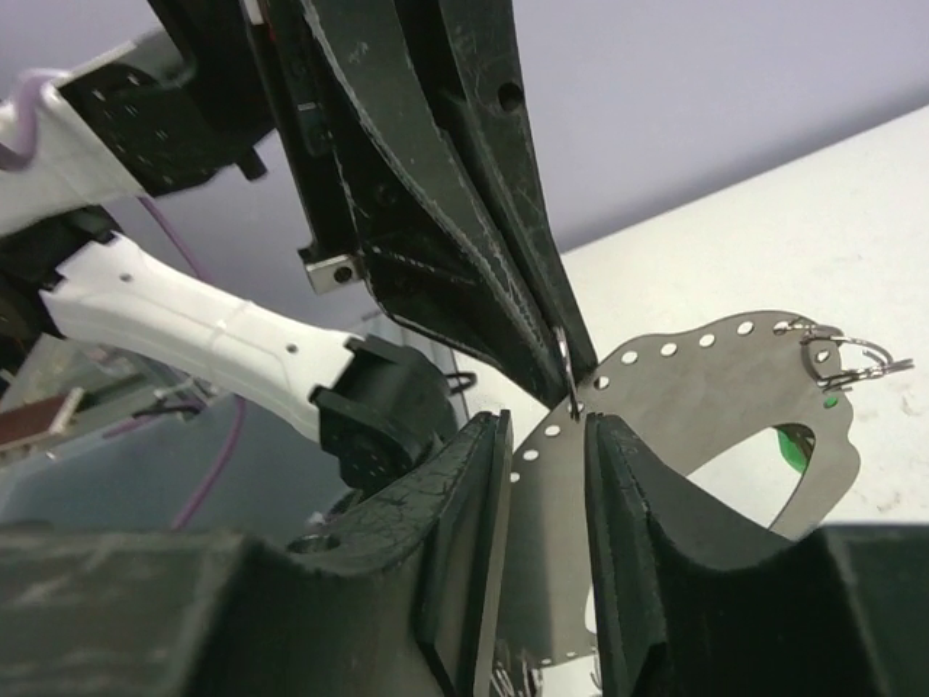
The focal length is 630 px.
Query: Does the end effector have to travel left to line up with the thin curved metal plate near x=703, y=400? (yes/no)
Result: No
Query: Measured only along the gripper's pointing direction, how far away from the fingertips is the thin curved metal plate near x=703, y=400, in centimeters?
Result: Around 1.2 cm forward.
